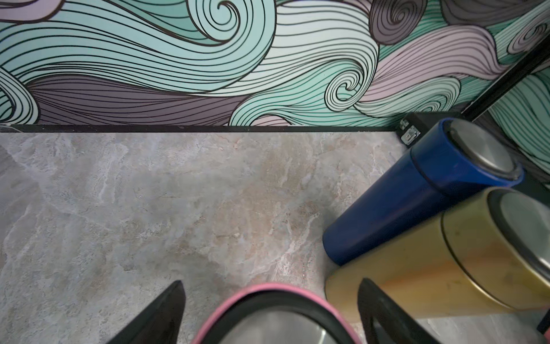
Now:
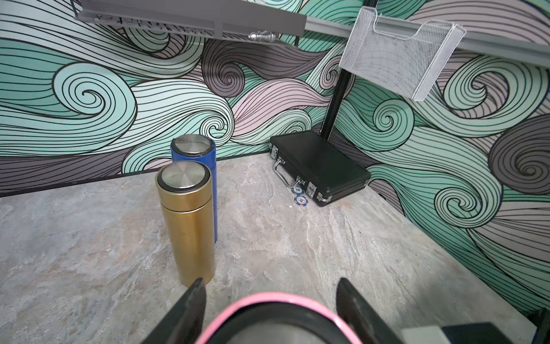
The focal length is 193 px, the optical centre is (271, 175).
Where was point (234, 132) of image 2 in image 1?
[362, 97]
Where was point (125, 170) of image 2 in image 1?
[232, 122]
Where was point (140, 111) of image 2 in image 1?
[274, 46]
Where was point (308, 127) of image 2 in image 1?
[448, 106]
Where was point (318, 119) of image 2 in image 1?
[466, 98]
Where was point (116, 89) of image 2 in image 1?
[259, 6]
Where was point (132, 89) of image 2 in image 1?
[278, 10]
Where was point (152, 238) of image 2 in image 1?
[283, 231]
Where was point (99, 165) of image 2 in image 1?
[209, 111]
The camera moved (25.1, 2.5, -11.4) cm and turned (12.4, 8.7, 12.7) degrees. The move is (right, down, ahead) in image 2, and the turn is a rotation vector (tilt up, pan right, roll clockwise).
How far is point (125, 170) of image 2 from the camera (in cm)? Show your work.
In image 1: (232, 122)
Lens distortion: small
With the camera's turn undone = (232, 122) rotated by (-12.4, -8.7, -12.7) degrees = (196, 177)
Shift in x = 196 - 125 = 71 px
Pixels from centre = 196 - 271 = -75 px
Depth = (focal length × move right - pixels from centre × move ahead) / shift = (193 × 25.1 - (-75) × (-11.4)) / 71 = (4844.3 - 855) / 71 = 3989.3 / 71 = 56.2 cm
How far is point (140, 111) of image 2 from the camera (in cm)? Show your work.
In image 1: (274, 46)
Lens distortion: small, but non-square pixels can throw off triangulation
Depth by eye ≈ 50.3 cm
